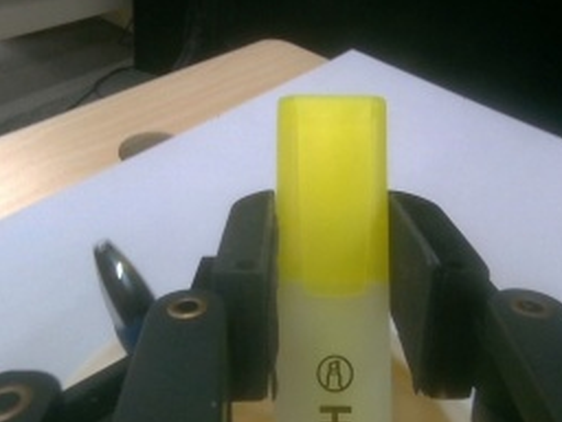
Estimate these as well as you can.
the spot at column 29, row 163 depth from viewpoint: 328 millimeters
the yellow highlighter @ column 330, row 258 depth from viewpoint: 86 millimeters
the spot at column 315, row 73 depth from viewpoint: 442 millimeters
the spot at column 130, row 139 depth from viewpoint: 363 millimeters
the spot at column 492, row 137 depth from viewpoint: 394 millimeters
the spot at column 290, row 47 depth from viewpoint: 529 millimeters
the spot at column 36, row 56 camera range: 1744 millimeters
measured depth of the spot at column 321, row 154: 86 millimeters
